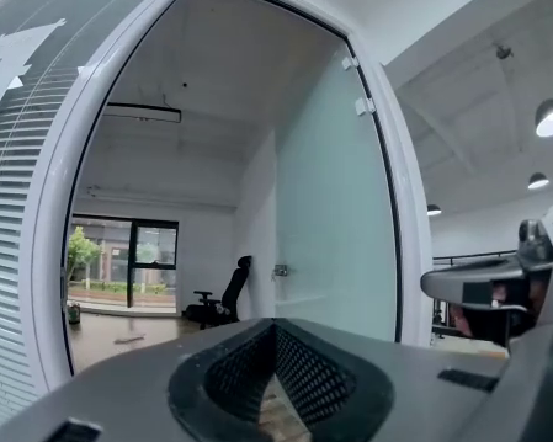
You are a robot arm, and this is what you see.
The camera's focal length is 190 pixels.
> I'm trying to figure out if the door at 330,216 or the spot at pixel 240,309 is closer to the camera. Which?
The door at 330,216.
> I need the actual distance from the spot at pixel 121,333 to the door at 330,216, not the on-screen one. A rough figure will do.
About 10 ft.
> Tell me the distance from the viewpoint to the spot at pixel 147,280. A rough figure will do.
About 10 ft.
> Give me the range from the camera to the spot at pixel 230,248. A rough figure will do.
About 11 ft.
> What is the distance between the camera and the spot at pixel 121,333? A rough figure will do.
About 6 ft.
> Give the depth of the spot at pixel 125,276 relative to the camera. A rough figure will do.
About 9 ft.
